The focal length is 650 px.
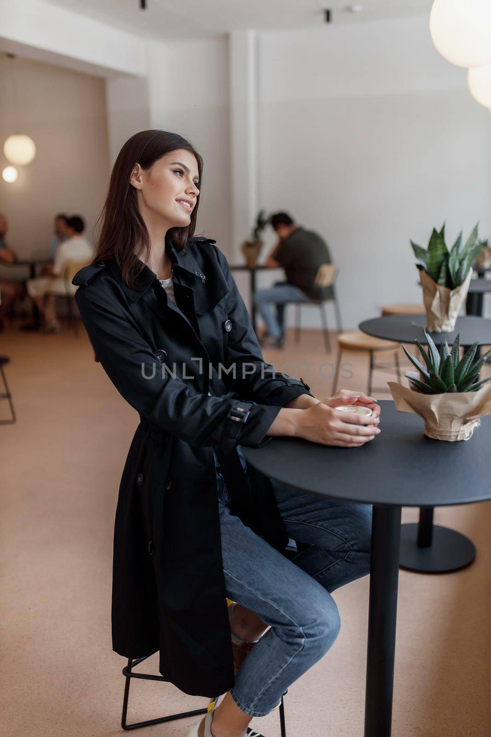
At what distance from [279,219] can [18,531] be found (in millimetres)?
3624

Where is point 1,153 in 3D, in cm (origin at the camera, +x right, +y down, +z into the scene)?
(-99, -88, 266)

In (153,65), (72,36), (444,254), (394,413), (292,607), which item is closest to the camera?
(292,607)

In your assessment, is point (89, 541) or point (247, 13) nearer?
point (89, 541)

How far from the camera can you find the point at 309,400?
1370mm

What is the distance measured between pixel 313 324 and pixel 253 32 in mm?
2606

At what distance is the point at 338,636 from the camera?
182 cm

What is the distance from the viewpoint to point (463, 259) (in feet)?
7.20

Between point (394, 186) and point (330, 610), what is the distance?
16.4ft

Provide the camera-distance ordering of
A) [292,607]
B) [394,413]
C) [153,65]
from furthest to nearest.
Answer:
[153,65]
[394,413]
[292,607]

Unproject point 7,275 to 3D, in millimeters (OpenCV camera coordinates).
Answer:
(-2177, -853, 5988)

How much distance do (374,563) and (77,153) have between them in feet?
15.6

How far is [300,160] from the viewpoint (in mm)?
5859

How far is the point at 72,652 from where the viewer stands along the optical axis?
5.74 feet

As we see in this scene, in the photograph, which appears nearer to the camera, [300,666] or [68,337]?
[300,666]

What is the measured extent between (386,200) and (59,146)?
2738mm

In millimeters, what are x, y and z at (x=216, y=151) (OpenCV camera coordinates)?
(-271, -1991, 6020)

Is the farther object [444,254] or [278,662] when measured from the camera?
[444,254]

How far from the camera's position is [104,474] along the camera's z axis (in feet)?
9.70

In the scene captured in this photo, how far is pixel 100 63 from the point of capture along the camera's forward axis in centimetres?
520

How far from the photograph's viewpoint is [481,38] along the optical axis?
2.24 m

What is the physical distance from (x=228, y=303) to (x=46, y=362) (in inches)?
156

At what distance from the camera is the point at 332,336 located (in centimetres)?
590
